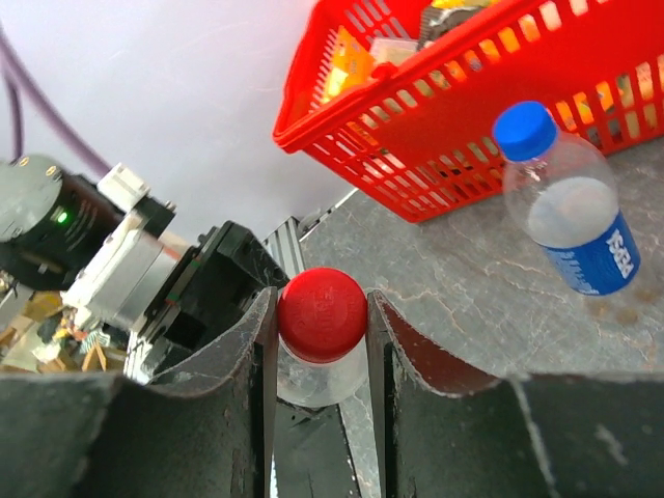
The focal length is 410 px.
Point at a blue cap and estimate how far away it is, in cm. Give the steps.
Position in the image: (524, 130)
Edges: (510, 108), (539, 155)
Size in the image = √((539 − 510)² + (155 − 108)²) = 55 px
Real size ≈ 3.2 cm
Depth = focal length × real size ÷ size in the image = 410 × 3.2 ÷ 55 = 23.9 cm
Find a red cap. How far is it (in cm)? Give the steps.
Position in the image: (322, 313)
Edges: (322, 268), (322, 362)
Size in the image = 362 − 268 = 94 px
Real size ≈ 3.2 cm
Depth = focal length × real size ÷ size in the image = 410 × 3.2 ÷ 94 = 14.0 cm
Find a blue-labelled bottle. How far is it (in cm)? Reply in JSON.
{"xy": [558, 184], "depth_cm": 23.6}
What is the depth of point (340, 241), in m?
0.679
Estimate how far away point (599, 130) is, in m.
0.397
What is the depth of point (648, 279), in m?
0.353
